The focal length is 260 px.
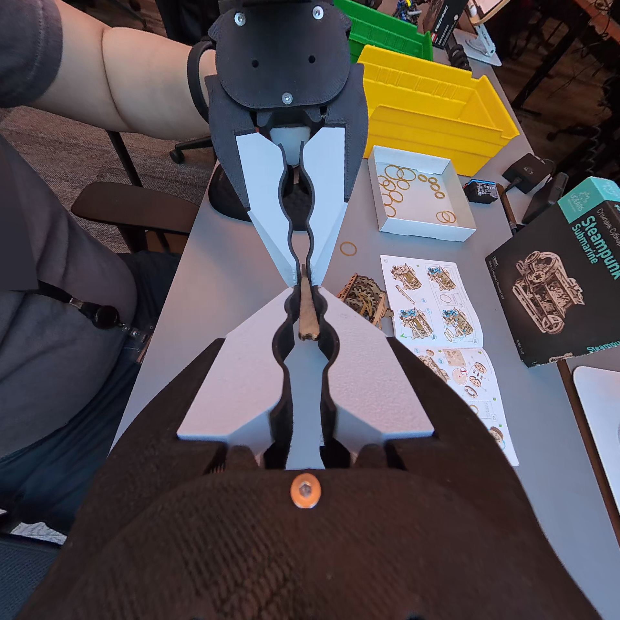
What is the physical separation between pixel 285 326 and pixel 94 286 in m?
0.359

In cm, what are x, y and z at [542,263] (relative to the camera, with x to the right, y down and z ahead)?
(33.0, -6.6, 36.9)

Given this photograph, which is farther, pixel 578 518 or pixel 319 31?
pixel 578 518

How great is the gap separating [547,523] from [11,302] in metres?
0.626

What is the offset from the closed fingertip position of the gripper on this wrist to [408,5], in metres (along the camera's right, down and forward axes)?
(0.327, -0.990, 0.704)

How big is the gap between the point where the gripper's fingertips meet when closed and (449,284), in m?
0.364

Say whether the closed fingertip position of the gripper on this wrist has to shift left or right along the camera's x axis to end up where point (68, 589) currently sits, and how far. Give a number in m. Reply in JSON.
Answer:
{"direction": "left", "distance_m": 0.037}

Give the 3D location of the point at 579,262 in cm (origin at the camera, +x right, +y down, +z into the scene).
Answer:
(33.7, -6.0, 32.5)

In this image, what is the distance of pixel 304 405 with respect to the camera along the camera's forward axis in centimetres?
30.9

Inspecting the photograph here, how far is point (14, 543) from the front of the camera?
0.975ft

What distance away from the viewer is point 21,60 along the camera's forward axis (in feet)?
0.804

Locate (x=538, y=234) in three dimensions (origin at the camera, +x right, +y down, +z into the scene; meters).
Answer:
(0.331, -0.109, 0.377)

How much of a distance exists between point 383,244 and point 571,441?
14.96 inches

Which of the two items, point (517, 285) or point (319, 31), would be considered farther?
point (517, 285)

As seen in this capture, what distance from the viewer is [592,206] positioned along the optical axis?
1.033 feet

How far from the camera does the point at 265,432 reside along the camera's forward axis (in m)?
0.070

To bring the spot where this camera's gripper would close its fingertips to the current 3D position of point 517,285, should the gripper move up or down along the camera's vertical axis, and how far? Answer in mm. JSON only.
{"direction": "up", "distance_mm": 25}

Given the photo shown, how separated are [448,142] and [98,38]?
538mm

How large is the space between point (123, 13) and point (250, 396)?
3.098 m

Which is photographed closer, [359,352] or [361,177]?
[359,352]

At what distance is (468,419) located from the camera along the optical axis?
67 mm

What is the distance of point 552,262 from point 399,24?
28.65 inches

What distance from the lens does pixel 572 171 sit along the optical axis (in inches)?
76.01

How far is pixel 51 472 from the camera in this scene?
343mm

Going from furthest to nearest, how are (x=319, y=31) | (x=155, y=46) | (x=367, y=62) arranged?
(x=367, y=62) → (x=155, y=46) → (x=319, y=31)

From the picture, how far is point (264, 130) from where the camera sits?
0.499ft

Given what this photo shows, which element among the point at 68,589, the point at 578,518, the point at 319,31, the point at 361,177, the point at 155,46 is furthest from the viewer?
the point at 361,177
